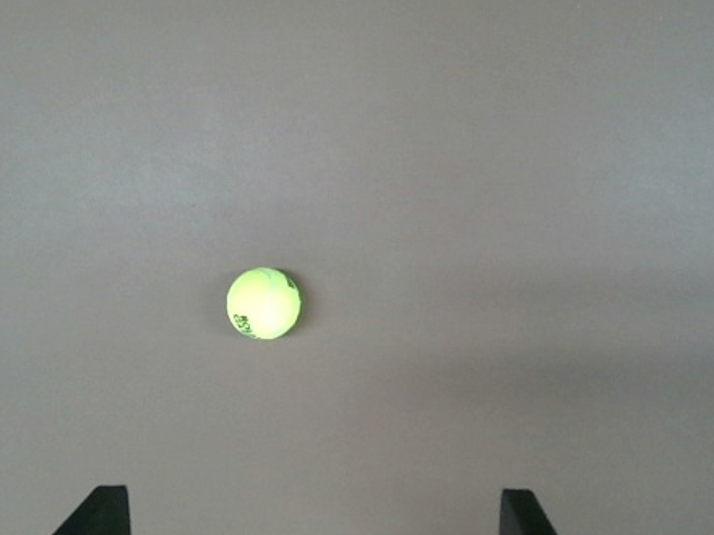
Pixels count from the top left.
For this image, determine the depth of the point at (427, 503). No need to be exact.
Approximately 643 millimeters.
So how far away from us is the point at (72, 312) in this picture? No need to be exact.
Approximately 633 millimeters.
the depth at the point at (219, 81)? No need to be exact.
Approximately 614 millimeters.
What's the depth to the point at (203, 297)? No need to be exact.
Approximately 630 millimeters.
